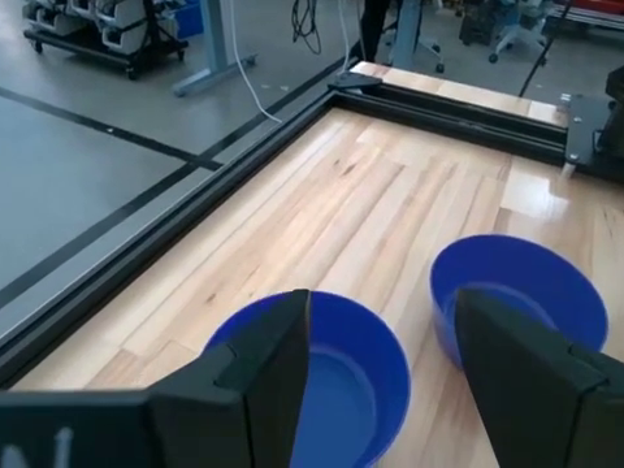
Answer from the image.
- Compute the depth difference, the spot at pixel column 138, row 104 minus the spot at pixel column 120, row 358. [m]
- 2.17 meters
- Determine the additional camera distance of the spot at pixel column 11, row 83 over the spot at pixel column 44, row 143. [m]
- 0.47 meters
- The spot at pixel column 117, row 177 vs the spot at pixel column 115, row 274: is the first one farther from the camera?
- yes
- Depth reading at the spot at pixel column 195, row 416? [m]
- 0.05 meters
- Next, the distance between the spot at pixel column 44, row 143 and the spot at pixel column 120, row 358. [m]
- 2.24 meters
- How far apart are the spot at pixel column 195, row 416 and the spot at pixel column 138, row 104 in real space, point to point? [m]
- 2.71 meters
